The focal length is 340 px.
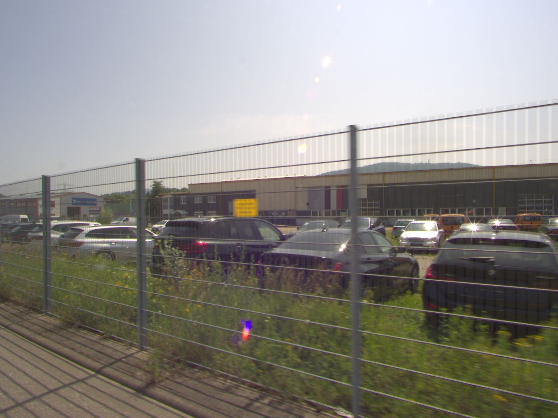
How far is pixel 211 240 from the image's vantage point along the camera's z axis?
3197 millimetres

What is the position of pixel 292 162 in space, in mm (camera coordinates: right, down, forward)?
(103, -353, 2702)

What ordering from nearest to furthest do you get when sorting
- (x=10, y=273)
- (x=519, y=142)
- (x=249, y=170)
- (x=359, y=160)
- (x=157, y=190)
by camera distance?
(x=519, y=142), (x=359, y=160), (x=249, y=170), (x=157, y=190), (x=10, y=273)

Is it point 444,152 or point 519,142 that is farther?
point 444,152

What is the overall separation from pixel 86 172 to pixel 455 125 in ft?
14.2

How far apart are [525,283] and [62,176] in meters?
6.11

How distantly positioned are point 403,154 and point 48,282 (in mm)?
5422

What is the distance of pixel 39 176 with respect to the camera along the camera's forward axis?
5.43m

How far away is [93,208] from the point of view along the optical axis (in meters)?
4.35

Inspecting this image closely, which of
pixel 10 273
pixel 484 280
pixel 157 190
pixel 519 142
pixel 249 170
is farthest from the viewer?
pixel 10 273

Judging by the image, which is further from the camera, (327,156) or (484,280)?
(484,280)

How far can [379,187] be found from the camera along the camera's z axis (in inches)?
93.7

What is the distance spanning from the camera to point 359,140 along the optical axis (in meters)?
2.49

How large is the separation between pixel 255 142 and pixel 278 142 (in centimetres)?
23

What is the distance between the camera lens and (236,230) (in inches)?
120

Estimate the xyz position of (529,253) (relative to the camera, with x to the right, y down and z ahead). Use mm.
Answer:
(1408, 239, 1948)

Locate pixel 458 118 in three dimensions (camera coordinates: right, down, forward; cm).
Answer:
(111, -54, 216)

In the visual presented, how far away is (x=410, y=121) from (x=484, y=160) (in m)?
0.48

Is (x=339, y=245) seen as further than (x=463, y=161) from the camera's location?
Yes

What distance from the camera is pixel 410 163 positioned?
2.27 meters

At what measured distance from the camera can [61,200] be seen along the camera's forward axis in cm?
490

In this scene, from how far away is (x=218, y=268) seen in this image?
5148 mm

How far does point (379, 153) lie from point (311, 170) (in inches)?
21.1
